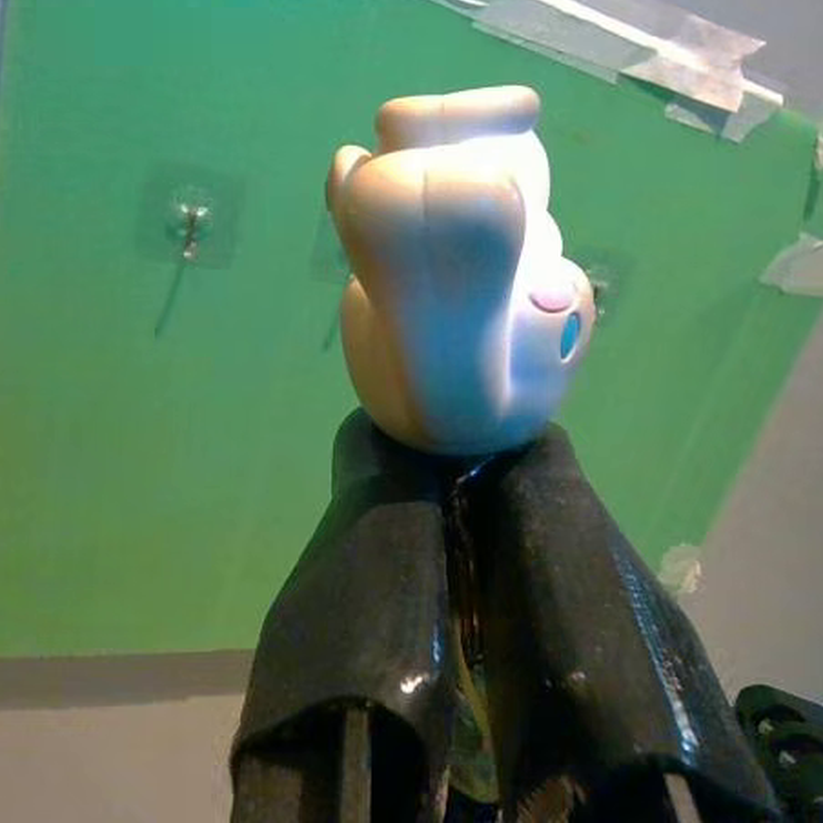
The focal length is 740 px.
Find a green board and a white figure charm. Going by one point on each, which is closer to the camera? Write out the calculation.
Green board: at (161, 399), depth: about 41.3 cm
White figure charm: at (468, 314), depth: about 6.9 cm
Comparison: 6.9 < 41.3
Answer: white figure charm
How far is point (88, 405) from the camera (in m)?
0.398
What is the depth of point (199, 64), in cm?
33.7
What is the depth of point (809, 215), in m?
0.525
